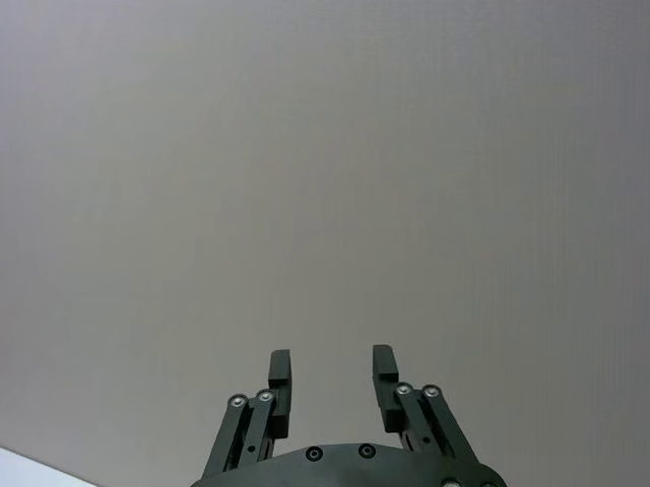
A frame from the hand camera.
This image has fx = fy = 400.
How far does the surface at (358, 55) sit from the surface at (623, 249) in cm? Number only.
18.9
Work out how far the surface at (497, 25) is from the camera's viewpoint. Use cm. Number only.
21.5
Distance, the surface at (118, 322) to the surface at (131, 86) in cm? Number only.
23.6
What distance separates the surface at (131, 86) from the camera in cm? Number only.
34.4
